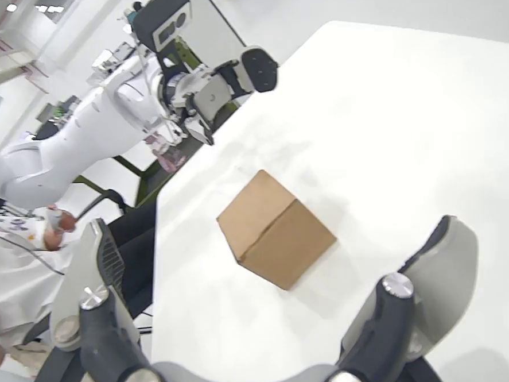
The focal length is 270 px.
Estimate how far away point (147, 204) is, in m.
0.843
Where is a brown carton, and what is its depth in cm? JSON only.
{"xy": [275, 238], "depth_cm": 26.5}
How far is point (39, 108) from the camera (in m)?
4.854
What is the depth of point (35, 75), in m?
4.881
